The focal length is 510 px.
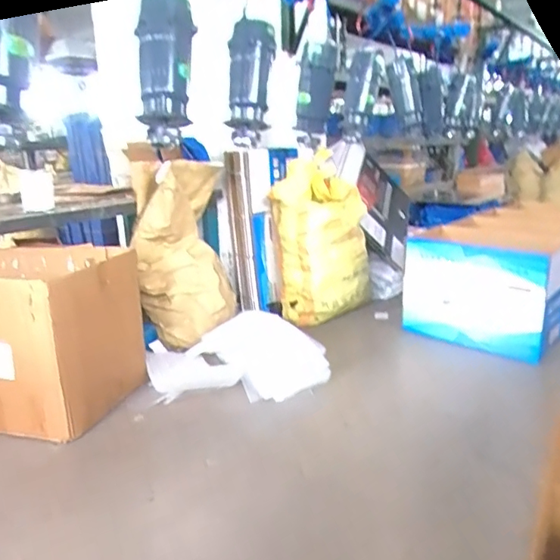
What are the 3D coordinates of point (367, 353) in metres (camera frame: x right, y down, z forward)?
(0.298, 0.249, 1.747)

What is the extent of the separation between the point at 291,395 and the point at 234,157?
39.03 inches

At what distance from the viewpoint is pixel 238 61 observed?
1.57 m

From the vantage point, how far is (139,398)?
157.2 centimetres

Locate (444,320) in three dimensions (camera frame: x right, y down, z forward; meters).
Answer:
(0.601, 0.148, 1.871)

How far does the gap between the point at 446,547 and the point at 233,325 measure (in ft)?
3.18

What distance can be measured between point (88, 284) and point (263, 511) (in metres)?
0.80

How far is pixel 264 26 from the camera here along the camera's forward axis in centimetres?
148.9

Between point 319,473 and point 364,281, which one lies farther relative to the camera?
point 364,281

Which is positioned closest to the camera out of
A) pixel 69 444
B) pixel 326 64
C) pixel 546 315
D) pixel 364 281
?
pixel 69 444

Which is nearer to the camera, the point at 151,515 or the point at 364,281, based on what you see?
the point at 151,515

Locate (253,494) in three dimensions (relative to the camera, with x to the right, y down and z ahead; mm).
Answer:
(-61, 486, 1160)

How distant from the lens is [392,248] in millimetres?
2557

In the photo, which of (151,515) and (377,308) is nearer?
(151,515)

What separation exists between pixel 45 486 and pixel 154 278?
84.3 centimetres

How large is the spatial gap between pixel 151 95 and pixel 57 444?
93.4 centimetres

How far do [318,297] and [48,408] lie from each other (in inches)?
42.05

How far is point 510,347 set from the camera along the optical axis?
1.76 metres

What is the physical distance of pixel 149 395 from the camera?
5.192 feet

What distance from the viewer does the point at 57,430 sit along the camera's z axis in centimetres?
148.4

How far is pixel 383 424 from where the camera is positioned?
4.416 feet

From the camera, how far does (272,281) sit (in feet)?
7.22

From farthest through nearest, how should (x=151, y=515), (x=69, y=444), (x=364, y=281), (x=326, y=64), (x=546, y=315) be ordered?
(x=364, y=281)
(x=326, y=64)
(x=546, y=315)
(x=69, y=444)
(x=151, y=515)
